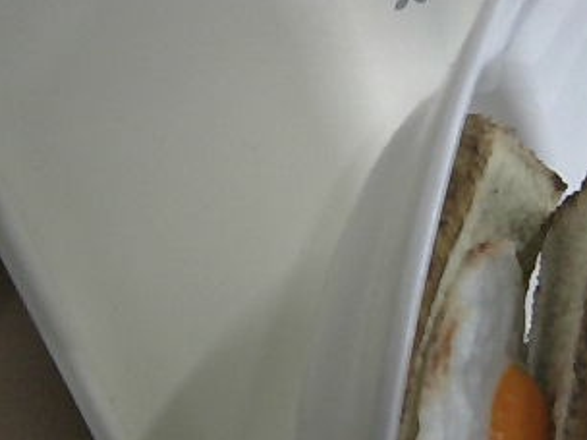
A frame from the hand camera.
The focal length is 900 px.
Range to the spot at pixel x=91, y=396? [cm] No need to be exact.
Roughly 18 cm from the viewpoint.
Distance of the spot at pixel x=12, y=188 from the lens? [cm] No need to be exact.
Around 16 cm.
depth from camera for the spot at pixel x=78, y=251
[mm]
Its depth is about 176 mm.
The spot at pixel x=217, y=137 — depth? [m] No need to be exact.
The depth is 0.21 m.
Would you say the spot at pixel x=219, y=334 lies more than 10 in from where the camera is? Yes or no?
No.
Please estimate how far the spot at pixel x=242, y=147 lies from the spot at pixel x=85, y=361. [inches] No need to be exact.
My estimate is 3 in.
